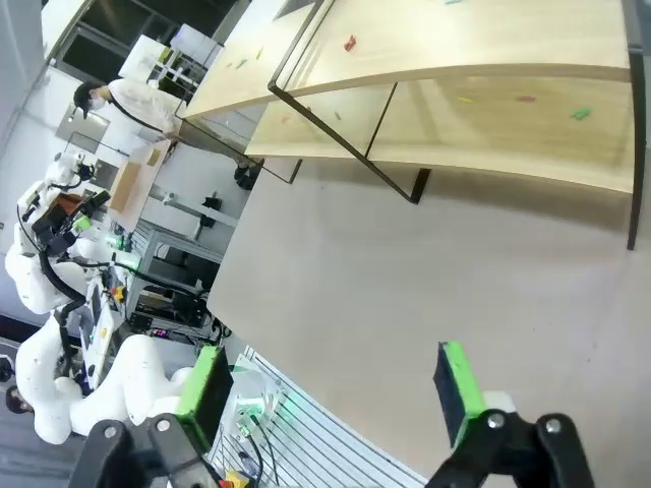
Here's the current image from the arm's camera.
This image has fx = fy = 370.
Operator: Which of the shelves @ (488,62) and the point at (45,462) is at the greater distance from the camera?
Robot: point at (45,462)
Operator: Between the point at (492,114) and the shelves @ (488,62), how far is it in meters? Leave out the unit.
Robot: 0.21
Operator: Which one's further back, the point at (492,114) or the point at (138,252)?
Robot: point at (138,252)
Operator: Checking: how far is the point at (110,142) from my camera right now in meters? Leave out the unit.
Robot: 5.86
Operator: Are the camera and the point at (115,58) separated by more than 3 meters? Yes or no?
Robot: Yes.
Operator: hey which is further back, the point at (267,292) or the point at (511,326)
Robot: point at (267,292)
